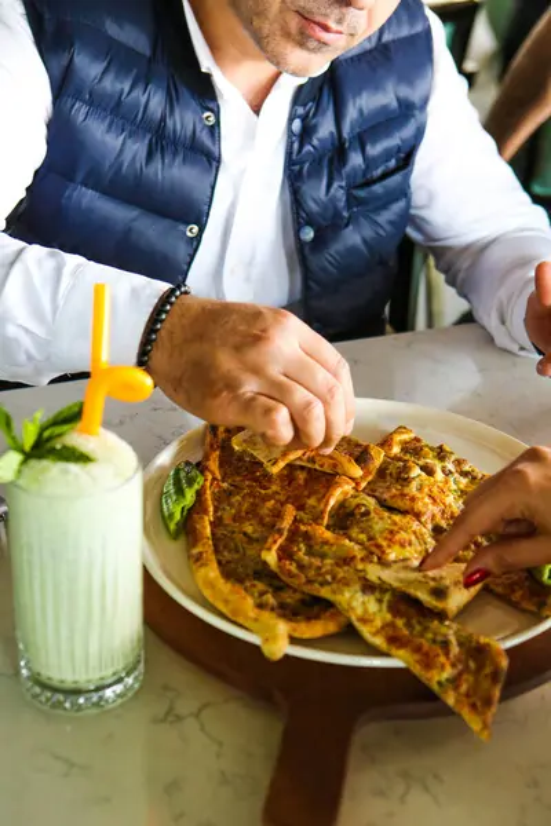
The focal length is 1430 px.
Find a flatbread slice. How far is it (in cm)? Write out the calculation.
Position in the image: (393, 622)
Edges: (274, 532), (497, 702)
Apparent size = sqrt((497 - 274)**2 + (702 - 532)**2) = 280 px
Actual size ~ 15.7 cm
Depth = focal length * actual size / apparent size = 1430 * 15.7 / 280 = 80.2 cm
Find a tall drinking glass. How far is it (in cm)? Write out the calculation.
Position in the image: (79, 574)
Edges: (79, 709), (81, 434)
Apparent size = sqrt((81 - 79)**2 + (709 - 434)**2) = 275 px
Actual size ~ 14.3 cm
Depth = focal length * actual size / apparent size = 1430 * 14.3 / 275 = 74.4 cm
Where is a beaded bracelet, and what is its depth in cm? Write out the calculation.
Position in the image: (159, 321)
Edges: (137, 362), (179, 284)
Apparent size = sqrt((179 - 137)**2 + (362 - 284)**2) = 89 px
Actual size ~ 6.0 cm
Depth = focal length * actual size / apparent size = 1430 * 6.0 / 89 = 96.4 cm
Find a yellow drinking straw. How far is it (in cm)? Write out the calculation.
Position in the image: (108, 373)
Edges: (98, 432), (105, 284)
Apparent size = sqrt((105 - 98)**2 + (432 - 284)**2) = 148 px
Actual size ~ 7.6 cm
Depth = focal length * actual size / apparent size = 1430 * 7.6 / 148 = 73.4 cm
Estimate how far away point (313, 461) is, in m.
0.938
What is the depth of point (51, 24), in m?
1.133
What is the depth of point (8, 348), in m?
1.043
